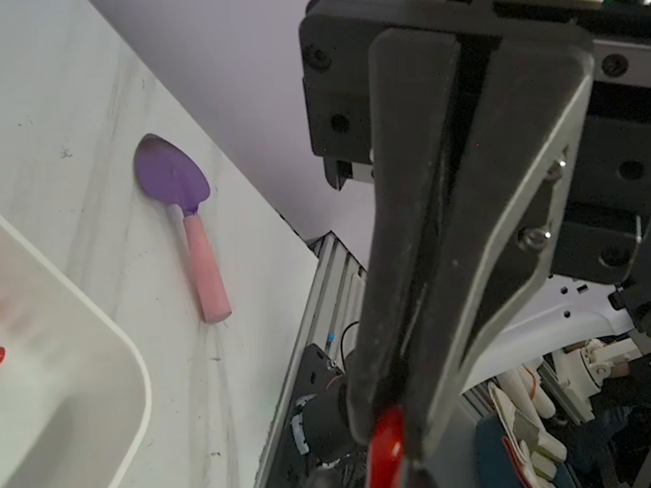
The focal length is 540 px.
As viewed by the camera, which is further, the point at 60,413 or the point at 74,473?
the point at 60,413

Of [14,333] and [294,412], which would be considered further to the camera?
[294,412]

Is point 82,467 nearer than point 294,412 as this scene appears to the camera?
Yes

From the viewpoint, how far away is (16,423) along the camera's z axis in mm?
386

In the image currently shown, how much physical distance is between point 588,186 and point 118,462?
1.054ft

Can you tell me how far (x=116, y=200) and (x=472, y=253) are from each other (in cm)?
49.3

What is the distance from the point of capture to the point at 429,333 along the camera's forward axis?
0.10 metres

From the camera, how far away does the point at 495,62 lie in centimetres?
11.5

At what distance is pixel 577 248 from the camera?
0.490ft

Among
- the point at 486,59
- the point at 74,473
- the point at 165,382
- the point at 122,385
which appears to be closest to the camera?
the point at 486,59

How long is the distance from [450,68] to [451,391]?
6.5cm

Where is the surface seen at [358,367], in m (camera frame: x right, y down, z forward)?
(0.007, 0.021, 0.101)

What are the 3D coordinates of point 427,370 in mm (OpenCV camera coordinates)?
(18, 20, 96)

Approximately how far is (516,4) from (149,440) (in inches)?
16.60

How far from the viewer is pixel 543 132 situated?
0.10 m

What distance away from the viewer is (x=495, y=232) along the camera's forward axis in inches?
3.96

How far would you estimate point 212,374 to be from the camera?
0.53 m

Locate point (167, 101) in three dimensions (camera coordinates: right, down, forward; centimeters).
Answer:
(-18.7, -16.4, 66.9)

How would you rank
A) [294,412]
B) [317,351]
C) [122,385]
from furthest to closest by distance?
[317,351]
[294,412]
[122,385]

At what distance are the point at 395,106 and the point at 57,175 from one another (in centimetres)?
45.7

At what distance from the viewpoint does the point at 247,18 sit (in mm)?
681

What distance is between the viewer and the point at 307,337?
2.209 feet

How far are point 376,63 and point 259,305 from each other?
0.52 meters
